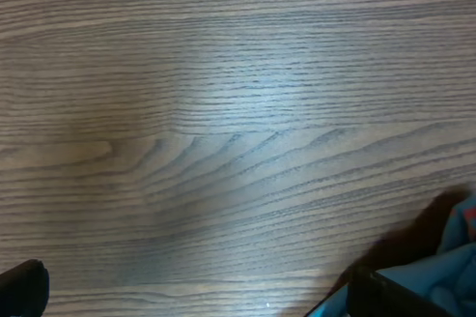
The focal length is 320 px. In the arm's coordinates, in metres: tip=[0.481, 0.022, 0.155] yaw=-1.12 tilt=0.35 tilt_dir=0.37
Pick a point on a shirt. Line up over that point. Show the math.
Shirt: pixel (469, 258)
Going straight down, the gripper lands at: (192, 186)
Offset right in the image ≈ 0.210 m
Offset up in the image ≈ -0.048 m
Image right, in the arm's axes = (cos(yaw), sin(yaw)) = (cos(-1.12), sin(-1.12)) = (0.436, -0.900)
Image up, in the arm's axes = (-sin(yaw), cos(yaw)) = (0.900, 0.436)
Move = offset right × image right + offset up × image up = 0.210 × (0.436, -0.900) + (-0.048) × (0.900, 0.436) = (0.048, -0.210) m
Target = tip + move = (0.481, 0.022) + (0.048, -0.210) = (0.529, -0.188) m
Length of the move = √(0.048² + (-0.210)²) = 0.215 m
Lined up already (within 0.02 m)? 0.215 ≥ 0.02, so no
